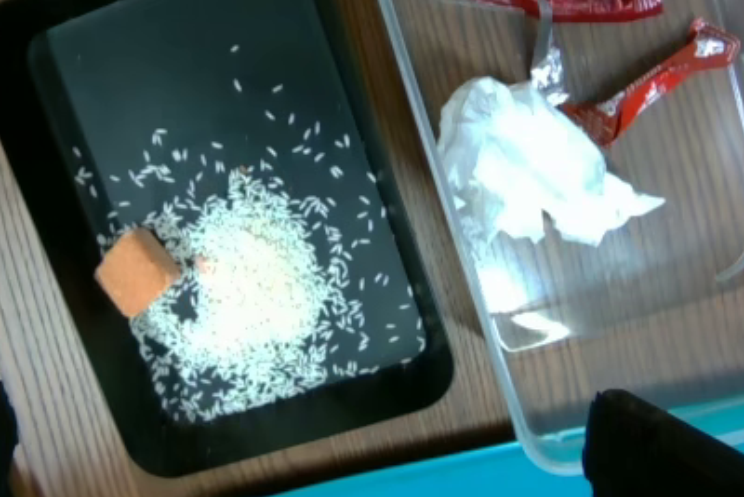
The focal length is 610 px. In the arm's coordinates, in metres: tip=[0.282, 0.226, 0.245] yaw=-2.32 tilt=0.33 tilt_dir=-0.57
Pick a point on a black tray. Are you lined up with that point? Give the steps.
Black tray: pixel (69, 129)
Where the gripper would land: (326, 202)
Offset right in the image: about -0.149 m
Offset up in the image: about 0.039 m
Image right, in the arm's axes = (cos(yaw), sin(yaw)) = (cos(-2.32), sin(-2.32)) = (-0.681, -0.732)
Image up, in the arm's axes = (-sin(yaw), cos(yaw)) = (0.732, -0.681)
Move = offset right * image right + offset up * image up = -0.149 * (-0.681, -0.732) + 0.039 * (0.732, -0.681) = (0.130, 0.083) m
Goal = tip + move = (0.282, 0.226) + (0.130, 0.083) = (0.412, 0.309) m
Length of the move = sqrt(0.130^2 + 0.083^2) = 0.154 m
Lined up (within 0.02 m)? 0.154 >= 0.02, so no
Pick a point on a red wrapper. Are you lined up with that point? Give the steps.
Red wrapper: pixel (711, 49)
Where the gripper would land: (326, 202)
Offset right in the image: about 0.190 m
Offset up in the image: about 0.084 m
Image right, in the arm's axes = (cos(yaw), sin(yaw)) = (cos(-2.32), sin(-2.32)) = (-0.681, -0.732)
Image up, in the arm's axes = (-sin(yaw), cos(yaw)) = (0.732, -0.681)
Move = offset right * image right + offset up * image up = 0.190 * (-0.681, -0.732) + 0.084 * (0.732, -0.681) = (-0.068, -0.196) m
Goal = tip + move = (0.282, 0.226) + (-0.068, -0.196) = (0.214, 0.030) m
Length of the move = sqrt((-0.068)^2 + (-0.196)^2) = 0.207 m
Lined up (within 0.02 m)? 0.207 >= 0.02, so no
